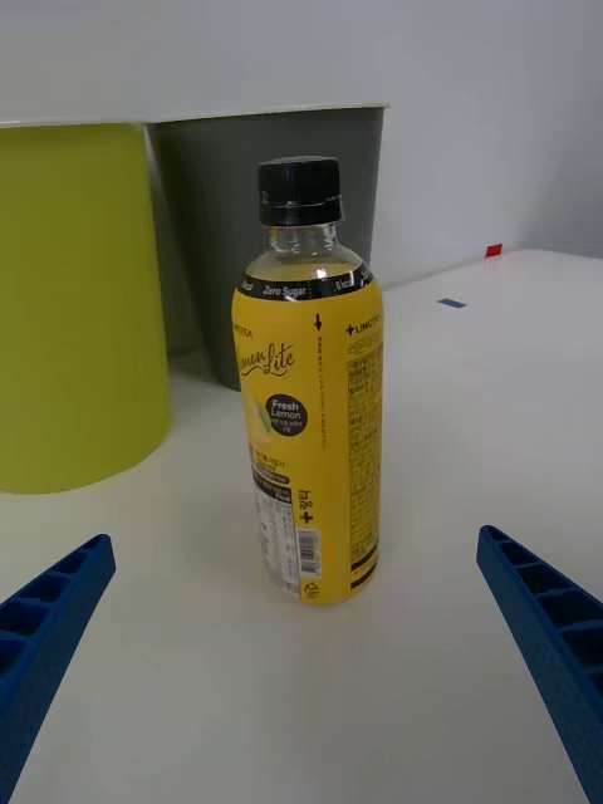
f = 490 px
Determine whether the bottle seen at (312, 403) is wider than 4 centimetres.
Yes
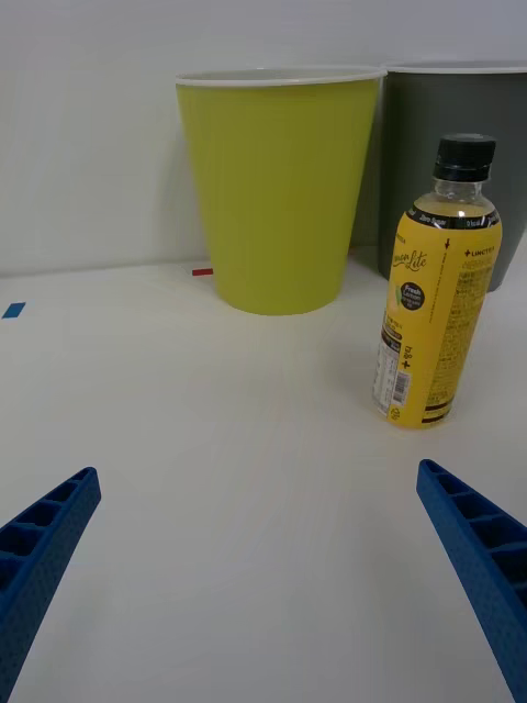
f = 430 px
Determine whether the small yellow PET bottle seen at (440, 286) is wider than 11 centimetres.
No
